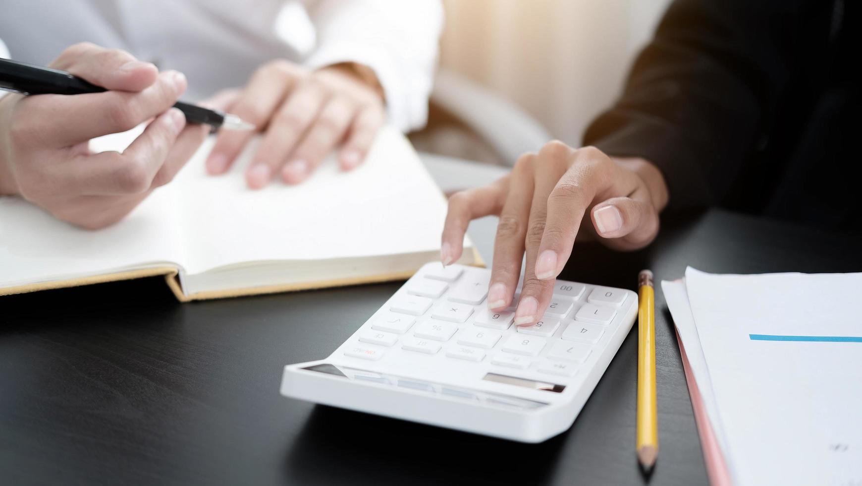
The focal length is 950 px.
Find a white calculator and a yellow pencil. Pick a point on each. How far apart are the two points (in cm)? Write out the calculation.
White calculator: pixel (472, 358), depth ≈ 47.5 cm
Yellow pencil: pixel (647, 374), depth ≈ 47.2 cm
Offset across the image ≈ 8.7 cm
Depth offset = 47.5 - 47.2 = 0.3 cm
Distance = √(offset across the image² + depth offset²) = √(8.7² + 0.3²) = 8.7 cm
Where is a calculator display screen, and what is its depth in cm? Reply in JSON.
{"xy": [442, 387], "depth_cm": 44.9}
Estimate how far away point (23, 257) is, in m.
0.585
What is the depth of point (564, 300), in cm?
53.7
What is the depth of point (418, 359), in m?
0.477
